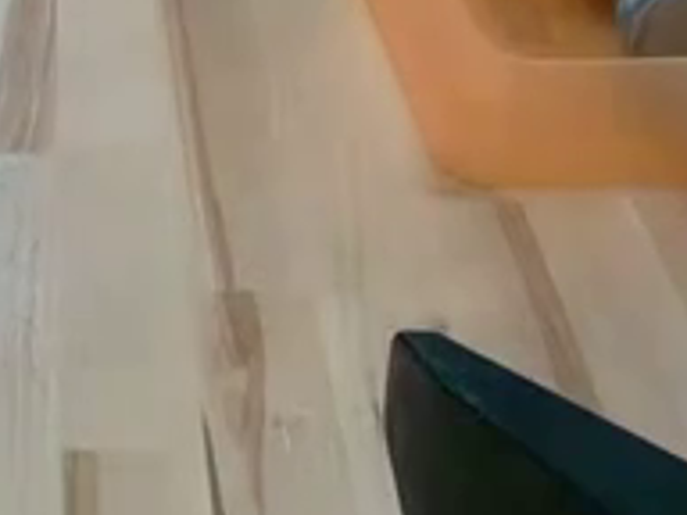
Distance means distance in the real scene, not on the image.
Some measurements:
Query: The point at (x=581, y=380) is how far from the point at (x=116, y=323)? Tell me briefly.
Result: Looks like 15.4 cm.
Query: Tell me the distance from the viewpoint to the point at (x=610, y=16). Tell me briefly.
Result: Depth: 56.2 cm.
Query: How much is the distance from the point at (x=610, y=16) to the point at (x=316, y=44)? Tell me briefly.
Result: 14.4 cm
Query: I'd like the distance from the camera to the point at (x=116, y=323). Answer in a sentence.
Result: The point at (x=116, y=323) sits about 38.0 cm away.
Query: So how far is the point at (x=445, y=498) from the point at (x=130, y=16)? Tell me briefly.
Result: About 42.4 cm apart.
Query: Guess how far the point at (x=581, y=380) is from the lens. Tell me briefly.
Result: 41.0 cm, roughly.
